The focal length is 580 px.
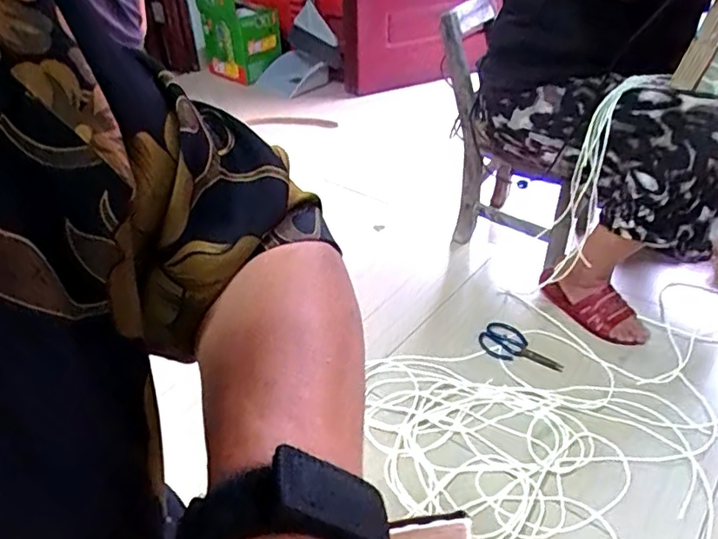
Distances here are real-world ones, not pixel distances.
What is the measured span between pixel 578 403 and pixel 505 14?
85.6cm

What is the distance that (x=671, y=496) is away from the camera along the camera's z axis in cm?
92.5

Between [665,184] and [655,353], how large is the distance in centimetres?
40.0

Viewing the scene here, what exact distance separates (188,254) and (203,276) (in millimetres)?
12

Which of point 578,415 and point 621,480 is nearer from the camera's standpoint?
point 621,480

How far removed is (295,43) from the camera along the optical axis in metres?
2.511

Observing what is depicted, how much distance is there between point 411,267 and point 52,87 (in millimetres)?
1384

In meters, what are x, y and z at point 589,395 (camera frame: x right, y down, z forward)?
(0.441, 0.242, 1.100)

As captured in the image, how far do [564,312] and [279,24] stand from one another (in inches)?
74.93

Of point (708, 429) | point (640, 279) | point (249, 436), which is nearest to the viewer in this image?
point (249, 436)

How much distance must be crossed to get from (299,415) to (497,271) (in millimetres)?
1367

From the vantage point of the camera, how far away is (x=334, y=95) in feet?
8.156

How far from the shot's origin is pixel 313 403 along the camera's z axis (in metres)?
0.193

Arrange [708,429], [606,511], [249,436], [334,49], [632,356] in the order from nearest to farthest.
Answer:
1. [249,436]
2. [606,511]
3. [708,429]
4. [632,356]
5. [334,49]

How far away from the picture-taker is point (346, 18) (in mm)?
2254

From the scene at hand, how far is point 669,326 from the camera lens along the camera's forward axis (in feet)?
4.084

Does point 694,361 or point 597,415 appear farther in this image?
point 694,361

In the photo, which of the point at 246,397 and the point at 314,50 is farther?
the point at 314,50

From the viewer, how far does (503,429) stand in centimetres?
103.6

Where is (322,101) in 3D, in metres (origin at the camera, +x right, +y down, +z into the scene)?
(-0.164, -0.746, 2.554)

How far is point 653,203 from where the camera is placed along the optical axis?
99.3 centimetres

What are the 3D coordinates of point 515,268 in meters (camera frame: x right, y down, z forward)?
(0.397, -0.003, 1.465)

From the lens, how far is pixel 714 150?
0.900m
